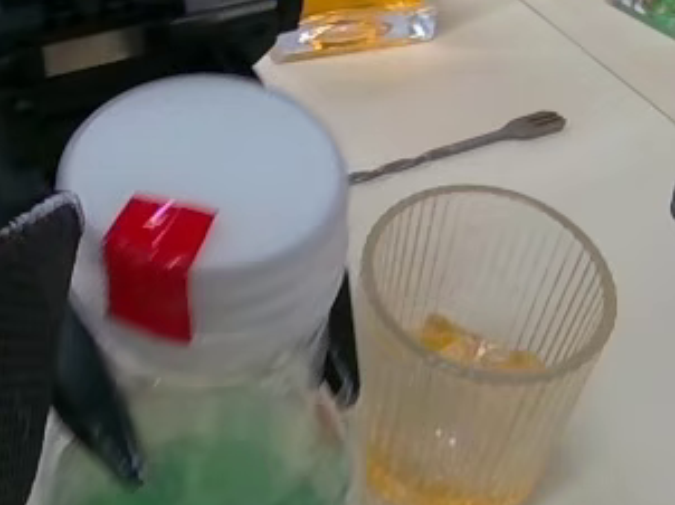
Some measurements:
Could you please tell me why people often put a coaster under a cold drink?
A coaster protects the table from the moisture that forms on the outside of a cold drink.
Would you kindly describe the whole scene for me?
A white-capped bottle with green contents stands close to the camera, beside a drinking glass holding a little amber liquid. A metal utensil with a twisted handle lies on the pale table behind them. Dark gripper parts are visible on the left, and part of a glass container with amber contents is at the top.
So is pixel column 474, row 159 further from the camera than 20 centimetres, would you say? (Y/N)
Y
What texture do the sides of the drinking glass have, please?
Vertical ribs
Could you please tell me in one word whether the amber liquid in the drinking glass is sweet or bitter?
Unknown
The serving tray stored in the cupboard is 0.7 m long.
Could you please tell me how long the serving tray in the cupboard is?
The serving tray in the cupboard is 0.7 m long.
